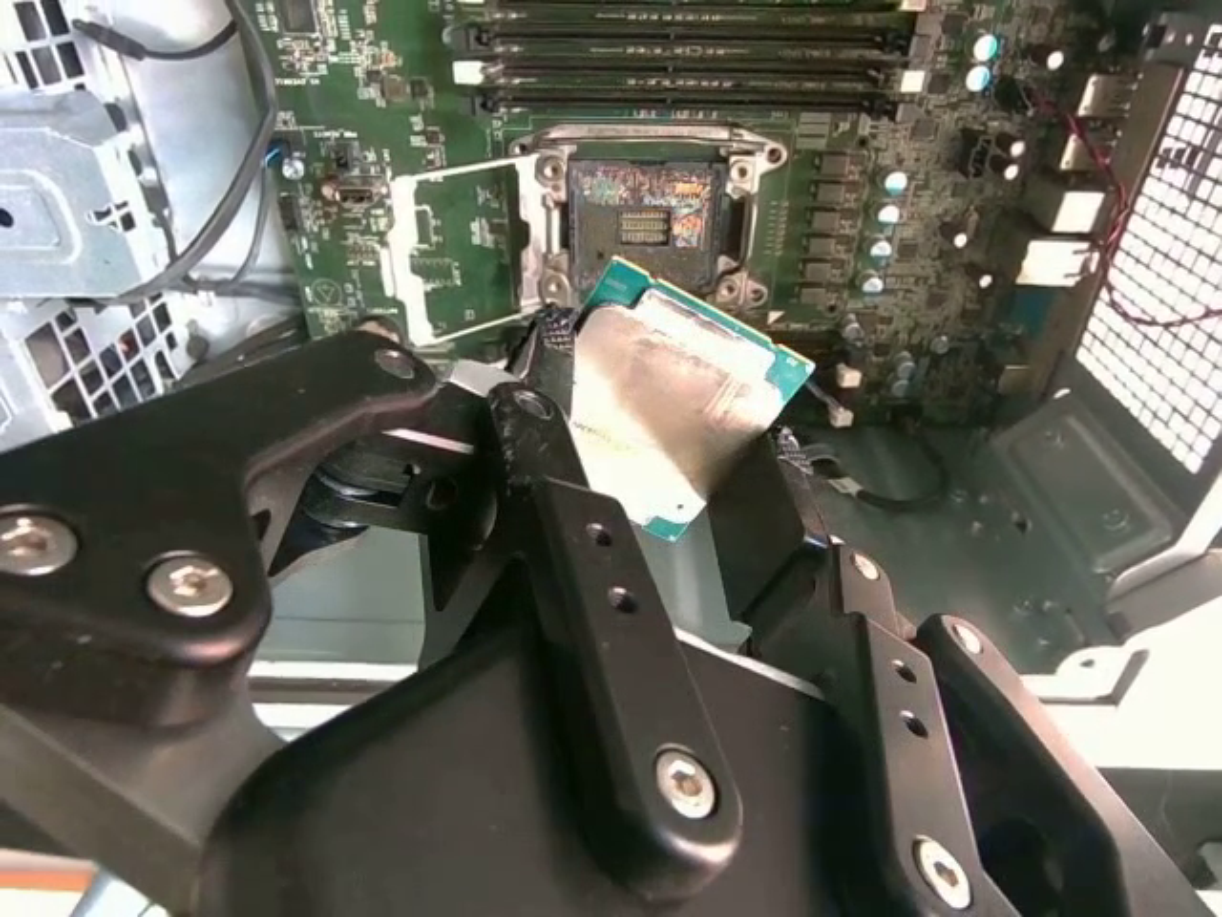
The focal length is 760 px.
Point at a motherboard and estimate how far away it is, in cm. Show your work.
Position in the image: (846, 172)
Opposite edges: (279, 212), (1102, 212)
Apparent size = 1102 - 279 = 823 px
Physical size ≈ 30.1 cm
Distance from the camera = focal length · physical size / apparent size = 760 · 30.1 / 823 = 27.8 cm
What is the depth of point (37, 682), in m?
0.055
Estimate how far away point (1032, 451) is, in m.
0.277
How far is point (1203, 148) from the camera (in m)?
0.223
